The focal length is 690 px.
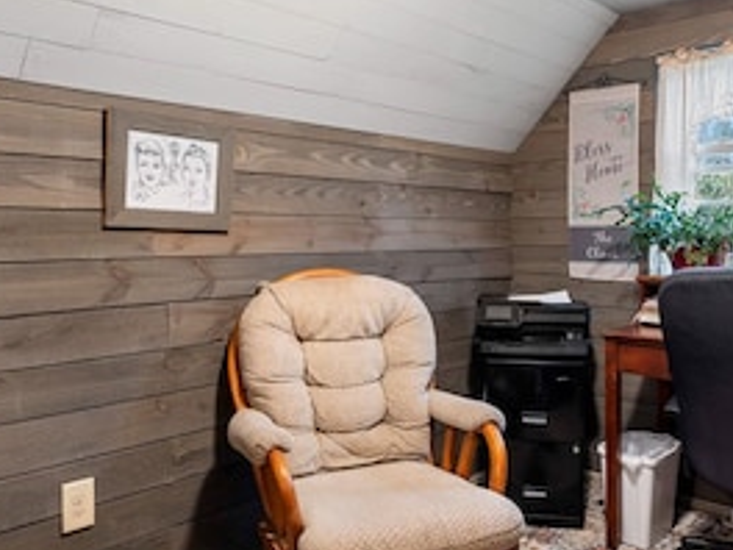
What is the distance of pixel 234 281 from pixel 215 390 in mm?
345

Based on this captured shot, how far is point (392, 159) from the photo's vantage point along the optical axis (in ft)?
9.02

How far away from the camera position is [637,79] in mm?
2938

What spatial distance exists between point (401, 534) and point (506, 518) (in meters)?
0.28

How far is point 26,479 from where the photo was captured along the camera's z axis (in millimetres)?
1838

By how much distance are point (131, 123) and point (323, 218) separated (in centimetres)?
77

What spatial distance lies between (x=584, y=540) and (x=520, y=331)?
0.81 meters

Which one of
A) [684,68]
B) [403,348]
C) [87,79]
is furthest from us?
[684,68]

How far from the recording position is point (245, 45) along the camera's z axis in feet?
6.82

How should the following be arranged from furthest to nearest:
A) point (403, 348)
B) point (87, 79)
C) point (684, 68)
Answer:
point (684, 68), point (403, 348), point (87, 79)

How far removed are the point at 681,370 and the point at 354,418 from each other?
0.99 metres

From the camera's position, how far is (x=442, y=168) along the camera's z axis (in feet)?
9.77

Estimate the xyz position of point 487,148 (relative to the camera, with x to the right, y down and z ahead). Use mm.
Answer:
(578, -600, 3185)

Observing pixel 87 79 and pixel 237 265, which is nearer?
pixel 87 79

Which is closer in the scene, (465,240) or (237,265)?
(237,265)

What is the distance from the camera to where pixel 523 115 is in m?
3.16

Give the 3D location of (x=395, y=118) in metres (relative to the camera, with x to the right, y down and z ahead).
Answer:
(0.13, -0.62, 2.69)

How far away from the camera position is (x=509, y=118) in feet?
10.2

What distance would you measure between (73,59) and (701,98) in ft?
7.74

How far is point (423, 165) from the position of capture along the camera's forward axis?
2889 millimetres

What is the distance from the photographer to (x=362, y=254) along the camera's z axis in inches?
104

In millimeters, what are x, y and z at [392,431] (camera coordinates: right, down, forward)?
(93, 484, 2180)

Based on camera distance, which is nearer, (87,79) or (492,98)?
(87,79)
